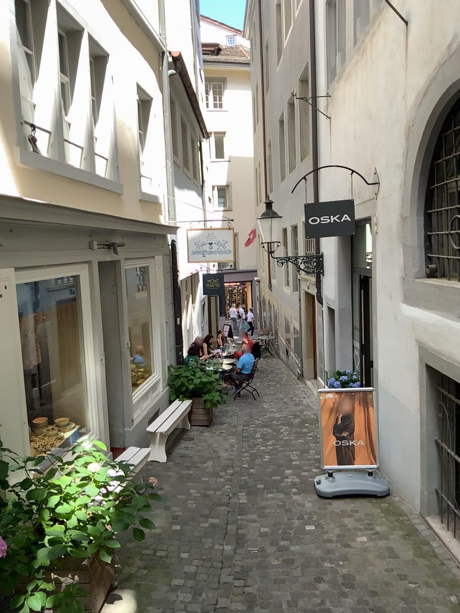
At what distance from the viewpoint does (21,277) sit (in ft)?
13.8

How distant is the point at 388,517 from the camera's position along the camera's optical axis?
4891 millimetres

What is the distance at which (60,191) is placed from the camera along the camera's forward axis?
4723mm

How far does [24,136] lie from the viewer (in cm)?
421

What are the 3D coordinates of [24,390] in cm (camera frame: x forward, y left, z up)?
(413, 167, -69)

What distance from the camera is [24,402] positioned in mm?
4082

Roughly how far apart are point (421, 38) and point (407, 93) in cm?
42

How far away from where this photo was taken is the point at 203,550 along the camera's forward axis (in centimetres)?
441

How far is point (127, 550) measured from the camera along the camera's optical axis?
4340 millimetres

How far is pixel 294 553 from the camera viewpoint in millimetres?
4328

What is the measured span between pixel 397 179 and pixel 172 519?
12.8ft

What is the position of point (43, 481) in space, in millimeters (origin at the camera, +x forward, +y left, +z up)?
(3424, 1259, -1184)

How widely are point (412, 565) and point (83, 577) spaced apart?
99.0 inches

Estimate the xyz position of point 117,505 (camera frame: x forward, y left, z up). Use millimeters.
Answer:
(3785, 841, -1487)

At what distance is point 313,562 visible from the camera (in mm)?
4172
